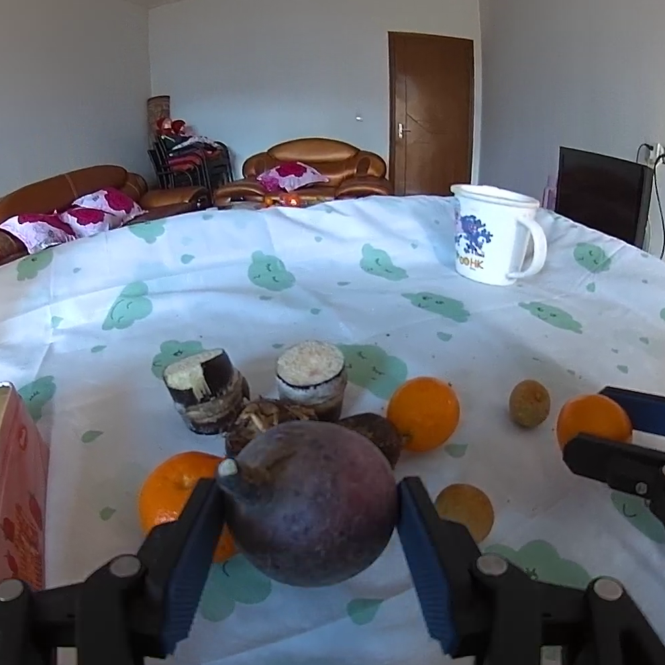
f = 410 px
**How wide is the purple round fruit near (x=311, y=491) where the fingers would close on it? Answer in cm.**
4.7 cm

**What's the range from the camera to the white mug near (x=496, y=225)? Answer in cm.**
35.8 cm

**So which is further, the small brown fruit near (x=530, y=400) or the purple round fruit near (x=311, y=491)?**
the small brown fruit

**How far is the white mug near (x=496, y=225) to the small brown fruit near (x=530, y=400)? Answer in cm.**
23.6 cm

